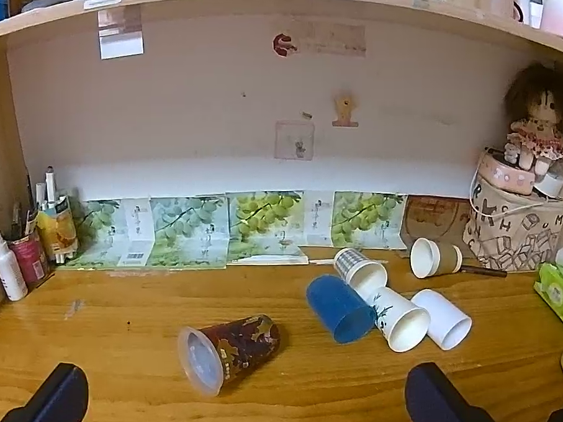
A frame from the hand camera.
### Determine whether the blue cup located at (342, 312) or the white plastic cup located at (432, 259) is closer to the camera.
blue cup

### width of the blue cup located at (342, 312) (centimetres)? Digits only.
6.3

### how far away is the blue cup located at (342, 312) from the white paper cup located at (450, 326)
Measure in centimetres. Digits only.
15.8

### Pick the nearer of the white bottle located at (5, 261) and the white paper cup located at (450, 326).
white paper cup

